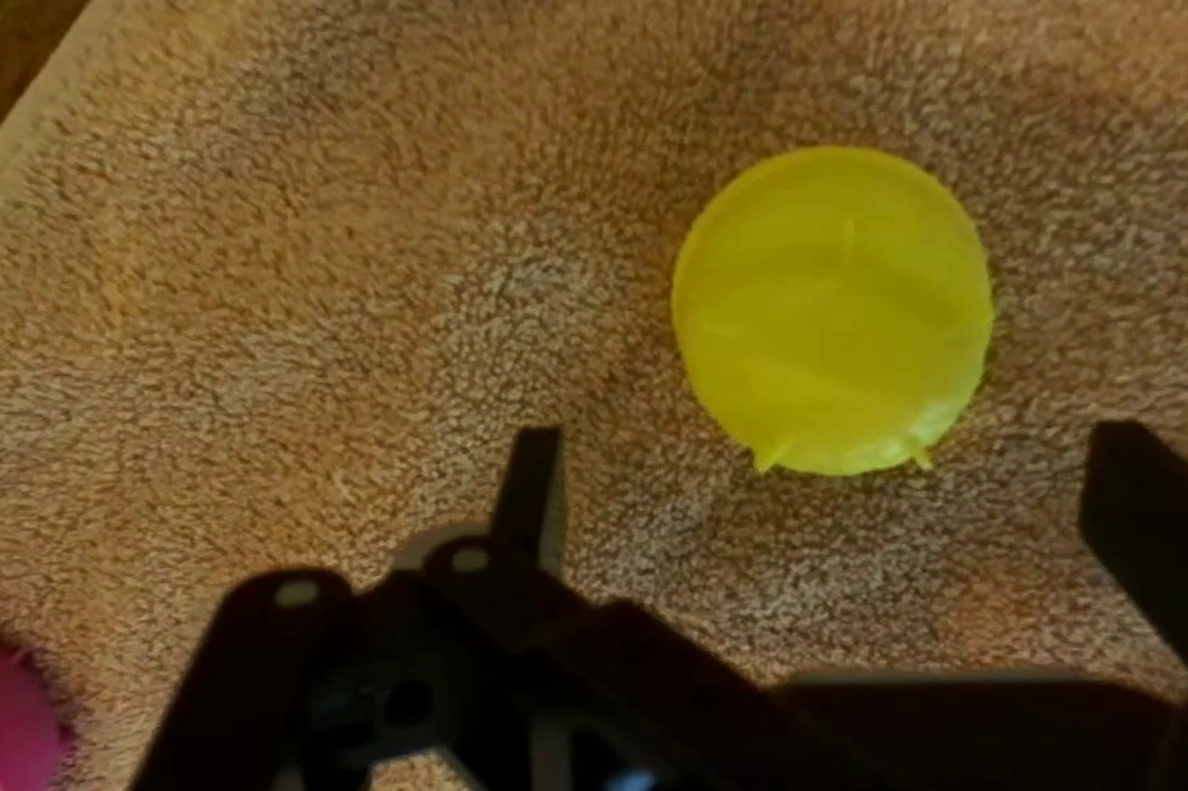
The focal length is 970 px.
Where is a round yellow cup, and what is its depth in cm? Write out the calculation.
Position in the image: (831, 308)
Opposite edges: (832, 146), (832, 477)
Span in the image = 477 − 146 = 331 px
True span ≈ 6.1 cm
Distance = focal length × true span ÷ span in the image = 970 × 6.1 ÷ 331 = 17.9 cm
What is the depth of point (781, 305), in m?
0.173
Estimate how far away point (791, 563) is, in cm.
21.0
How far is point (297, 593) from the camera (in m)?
0.106
